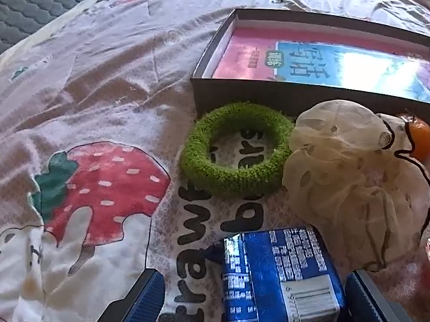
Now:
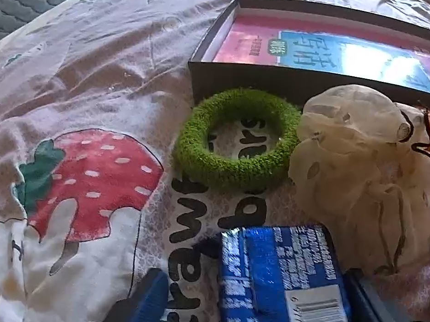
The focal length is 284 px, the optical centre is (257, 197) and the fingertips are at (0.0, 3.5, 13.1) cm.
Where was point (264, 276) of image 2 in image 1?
[261, 271]
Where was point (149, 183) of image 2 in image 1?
[157, 191]
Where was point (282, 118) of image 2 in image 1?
[277, 130]
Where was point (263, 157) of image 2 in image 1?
[259, 166]
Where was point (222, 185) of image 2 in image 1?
[224, 192]
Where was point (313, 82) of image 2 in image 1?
[307, 95]
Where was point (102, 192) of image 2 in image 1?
[115, 200]
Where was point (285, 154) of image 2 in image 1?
[280, 164]
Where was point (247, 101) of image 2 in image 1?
[245, 114]
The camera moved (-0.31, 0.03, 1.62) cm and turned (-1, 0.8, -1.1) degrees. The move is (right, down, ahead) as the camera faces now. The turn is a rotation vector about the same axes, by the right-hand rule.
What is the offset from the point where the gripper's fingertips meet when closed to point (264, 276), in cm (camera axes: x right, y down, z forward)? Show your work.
Match in image 1: (261, 271)
Lens distortion: small
Without the rotation = (261, 271) rotated by (1, -0.8, 1.1) degrees = (256, 266)
Disparity in y = 266 - 276 = -10 px
Pixels from centre = 266 - 197 = 69 px
Depth = (focal length * move down - pixels from centre * move ahead) / disparity = (284 * 0.03 - 69 * 1.62) / (-10) = (8.52 - 111.78) / (-10) = -103.26 / (-10) = 10.3 cm
Right of the camera = (x - centre x) * depth / focal length = (264 - 257) * 10.3 / 284 = 0.3 cm
Down from the camera = (y - centre y) * depth / focal length = (276 - 197) * 10.3 / 284 = 2.9 cm
Offset = (right, down, depth) - fingertips = (0.3, 2.9, 10.3) - (0.0, 3.5, 13.1) = (0.3, -0.6, -2.8) cm
Is that point where the fingertips would close? maybe
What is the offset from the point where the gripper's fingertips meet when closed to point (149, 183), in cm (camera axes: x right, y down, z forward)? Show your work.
Match in image 1: (157, 191)
Lens distortion: small
Without the rotation = (157, 191) rotated by (1, -0.8, 1.1) degrees = (153, 184)
Disparity in x = 153 - 149 = 4 px, too small to triangulate
Depth ≈ 14.7 cm
Right of the camera ≈ -6.0 cm
Down from the camera ≈ -0.8 cm
Offset = (right, down, depth) - fingertips = (-6.0, -0.8, 14.7) - (0.0, 3.5, 13.1) = (-6.0, -4.3, 1.6) cm
Is that point where the fingertips would close? no
